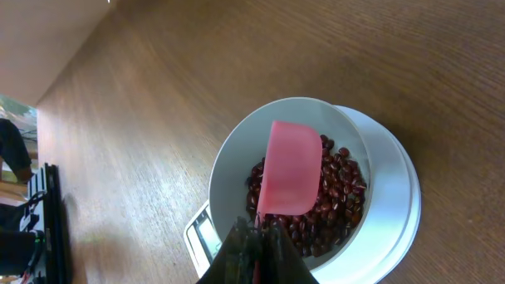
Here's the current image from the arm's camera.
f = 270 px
Operator: does the bowl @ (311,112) fall within 18 cm of gripper tips
Robot: yes
Operator: Before grasping the scale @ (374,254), what lateral and vertical alignment move is needed? I need it in cm. Round it. Number only. Count left and up as positive.
Robot: [-7, -7]
Operator: Question for the scene: gripper goes 2 cm ahead in its facing direction — is the scale still beyond it?
Robot: yes
